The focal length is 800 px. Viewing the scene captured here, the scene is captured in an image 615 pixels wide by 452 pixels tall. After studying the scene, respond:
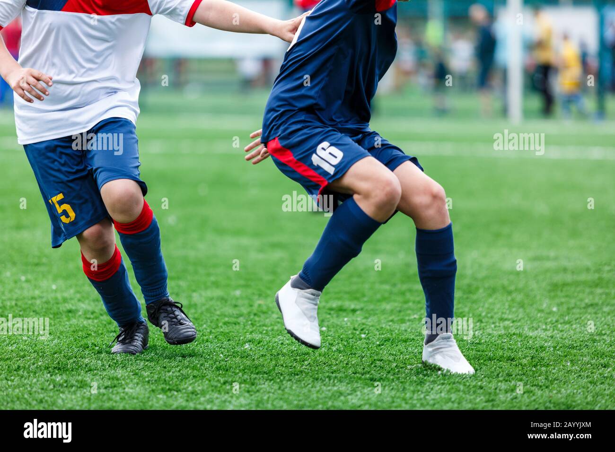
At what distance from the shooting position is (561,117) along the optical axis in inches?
747

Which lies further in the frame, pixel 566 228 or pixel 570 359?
pixel 566 228

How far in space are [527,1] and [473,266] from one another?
18.8m

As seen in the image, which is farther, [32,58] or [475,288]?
[475,288]

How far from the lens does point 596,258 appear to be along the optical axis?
589 cm

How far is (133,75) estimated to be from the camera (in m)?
3.70

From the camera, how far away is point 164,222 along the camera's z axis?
727 centimetres

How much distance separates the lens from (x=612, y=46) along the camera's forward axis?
24594 millimetres

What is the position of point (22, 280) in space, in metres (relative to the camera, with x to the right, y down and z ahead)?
(-1.82, 0.35, 5.11)

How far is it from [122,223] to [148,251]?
0.72 feet

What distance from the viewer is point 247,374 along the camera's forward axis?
11.1ft

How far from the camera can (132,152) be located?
3.49 metres

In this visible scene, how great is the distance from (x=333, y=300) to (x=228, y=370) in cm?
150

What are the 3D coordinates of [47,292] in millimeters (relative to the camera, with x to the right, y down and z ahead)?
(-1576, 403, 4836)

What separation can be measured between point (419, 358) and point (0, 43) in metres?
2.32

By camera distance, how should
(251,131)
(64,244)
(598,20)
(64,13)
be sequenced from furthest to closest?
1. (598,20)
2. (251,131)
3. (64,244)
4. (64,13)

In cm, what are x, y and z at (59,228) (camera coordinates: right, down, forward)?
(-110, 1, 354)

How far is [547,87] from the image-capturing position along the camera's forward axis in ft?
60.8

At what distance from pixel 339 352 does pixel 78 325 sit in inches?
55.3

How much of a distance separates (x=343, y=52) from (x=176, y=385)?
1510 mm

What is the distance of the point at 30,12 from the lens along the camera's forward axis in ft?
11.3
